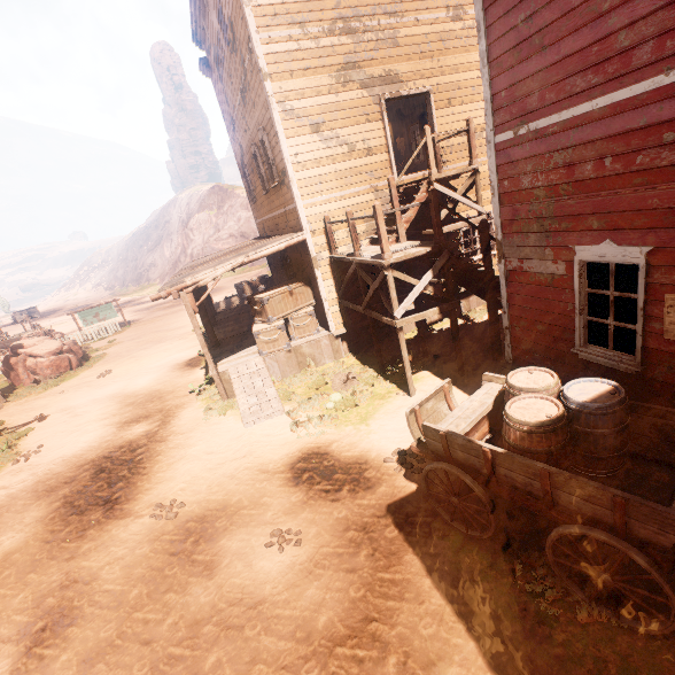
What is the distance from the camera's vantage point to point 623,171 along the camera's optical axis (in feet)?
13.9

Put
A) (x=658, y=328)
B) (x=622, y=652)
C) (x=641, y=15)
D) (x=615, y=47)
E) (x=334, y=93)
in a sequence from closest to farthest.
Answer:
(x=622, y=652), (x=641, y=15), (x=615, y=47), (x=658, y=328), (x=334, y=93)

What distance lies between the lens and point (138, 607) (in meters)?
5.33

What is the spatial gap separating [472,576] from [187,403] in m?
10.00

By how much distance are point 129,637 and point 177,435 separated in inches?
220

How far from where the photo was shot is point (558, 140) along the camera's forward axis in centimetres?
490

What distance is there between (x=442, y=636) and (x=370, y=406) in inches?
208

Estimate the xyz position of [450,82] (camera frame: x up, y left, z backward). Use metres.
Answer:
(7.78, -3.47, -11.36)

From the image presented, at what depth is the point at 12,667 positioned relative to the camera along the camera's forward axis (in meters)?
4.97

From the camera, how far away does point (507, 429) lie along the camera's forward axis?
4.17 metres

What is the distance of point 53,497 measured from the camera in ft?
28.6

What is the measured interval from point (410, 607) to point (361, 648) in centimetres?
72

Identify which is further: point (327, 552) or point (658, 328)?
point (327, 552)

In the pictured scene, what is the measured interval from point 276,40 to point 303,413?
9.57m

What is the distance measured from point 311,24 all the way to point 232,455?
11093 millimetres

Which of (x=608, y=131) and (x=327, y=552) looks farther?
(x=327, y=552)

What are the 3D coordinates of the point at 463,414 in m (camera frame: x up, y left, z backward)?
(-1.11, -1.79, -5.12)

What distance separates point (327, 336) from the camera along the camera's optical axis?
12.0m

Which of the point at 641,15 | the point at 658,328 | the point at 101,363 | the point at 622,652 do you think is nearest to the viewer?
the point at 622,652

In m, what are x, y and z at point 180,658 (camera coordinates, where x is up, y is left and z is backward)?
(-3.98, 1.94, -4.50)

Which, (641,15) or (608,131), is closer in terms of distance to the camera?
(641,15)

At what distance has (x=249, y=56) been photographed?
10.3 metres

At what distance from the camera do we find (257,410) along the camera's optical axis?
9.92 metres
